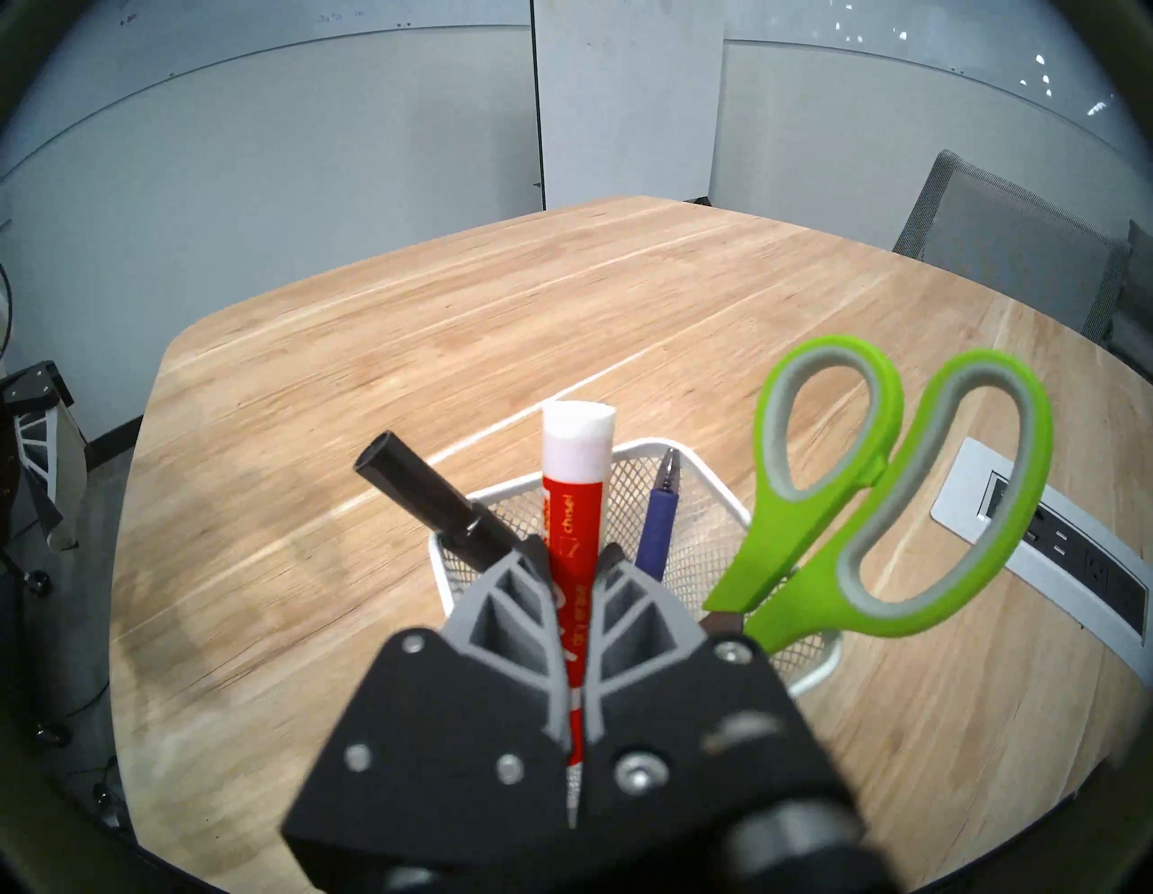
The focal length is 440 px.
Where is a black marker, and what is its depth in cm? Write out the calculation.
Location: (429, 493)
Endpoints: (421, 522), (451, 485)
Span in pixels = sqrt((451 - 421)^2 + (522 - 485)^2) = 48 px
Real span ≈ 1.4 cm
Distance from the camera = focal length * real span / span in pixels = 440 * 1.4 / 48 = 12.8 cm
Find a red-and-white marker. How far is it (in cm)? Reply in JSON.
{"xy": [574, 517], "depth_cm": 10.2}
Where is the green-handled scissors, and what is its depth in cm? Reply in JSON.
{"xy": [773, 551], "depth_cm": 11.6}
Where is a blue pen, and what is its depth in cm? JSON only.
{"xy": [659, 517], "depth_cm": 15.7}
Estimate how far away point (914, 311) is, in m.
0.492
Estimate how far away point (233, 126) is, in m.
1.220
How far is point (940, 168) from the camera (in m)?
0.707
